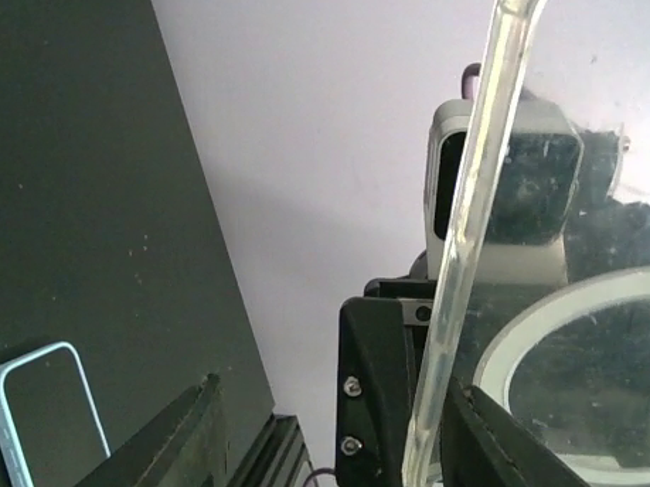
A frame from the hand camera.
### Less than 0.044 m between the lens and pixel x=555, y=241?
No.

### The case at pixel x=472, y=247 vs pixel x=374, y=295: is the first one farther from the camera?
No.

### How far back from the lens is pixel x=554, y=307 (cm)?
Maybe 9.1 cm.

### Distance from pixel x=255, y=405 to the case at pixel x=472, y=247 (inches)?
Estimated: 26.3 in.

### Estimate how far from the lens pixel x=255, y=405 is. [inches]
Depth: 27.8 in.

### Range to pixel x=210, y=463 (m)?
0.092 m from the camera.

